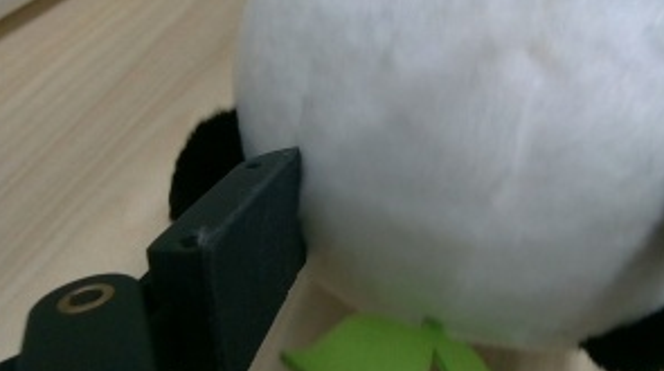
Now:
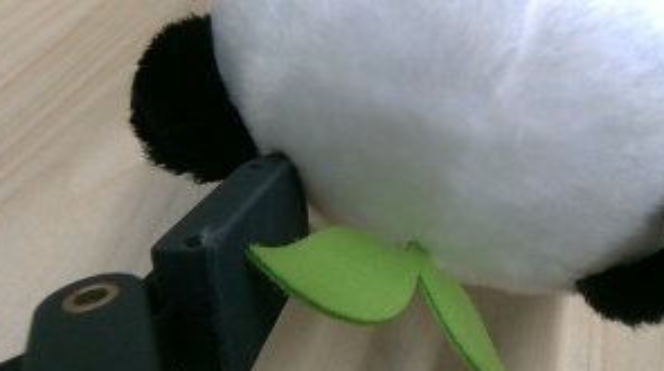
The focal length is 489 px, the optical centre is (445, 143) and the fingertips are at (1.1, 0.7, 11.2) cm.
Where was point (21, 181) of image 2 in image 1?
[86, 214]
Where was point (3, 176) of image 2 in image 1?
[71, 210]
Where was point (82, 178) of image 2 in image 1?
[135, 211]
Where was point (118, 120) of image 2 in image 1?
[164, 159]
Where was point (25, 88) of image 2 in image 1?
[86, 131]
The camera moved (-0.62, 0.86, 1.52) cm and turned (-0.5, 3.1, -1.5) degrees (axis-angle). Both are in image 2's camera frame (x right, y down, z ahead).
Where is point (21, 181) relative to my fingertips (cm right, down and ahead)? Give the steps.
Match in image 1: (86, 214)
Lens distortion: small
Corrected for the turn = (86, 214) rotated by (0.5, -3.1, 1.5) degrees = (42, 202)
Disparity in x = 42 - 21 = 21 px
Pixels from centre = 42 - 445 = -403 px
Depth = (focal length · move right - pixels from centre · move ahead) / disparity = (489 · (-0.62) - (-403) · 1.52) / 21 = (-303.18 - (-612.56)) / 21 = 309.38 / 21 = 14.7 cm
Right of the camera ≈ -12.9 cm
Down from the camera ≈ 1.2 cm
From the fingertips = (right, down, depth) - fingertips = (-12.9, 1.2, 14.7) - (1.1, 0.7, 11.2) = (-14.0, 0.5, 3.5) cm
If I closed now, would that point be between the fingertips? no
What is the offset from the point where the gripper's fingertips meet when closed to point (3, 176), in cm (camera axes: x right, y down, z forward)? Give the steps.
Match in image 1: (71, 210)
Lens distortion: small
Corrected for the turn = (71, 210) rotated by (0.5, -3.1, 1.5) degrees = (26, 198)
Disparity in x = 26 - 3 = 23 px
Pixels from centre = 26 - 445 = -419 px
Depth = (focal length · move right - pixels from centre · move ahead) / disparity = (489 · (-0.62) - (-419) · 1.52) / 23 = (-303.18 - (-636.88)) / 23 = 333.7 / 23 = 14.5 cm
Right of the camera ≈ -13.3 cm
Down from the camera ≈ 1.0 cm
From the fingertips = (right, down, depth) - fingertips = (-13.3, 1.0, 14.5) - (1.1, 0.7, 11.2) = (-14.4, 0.3, 3.3) cm
If I closed now, would that point be between the fingertips? no
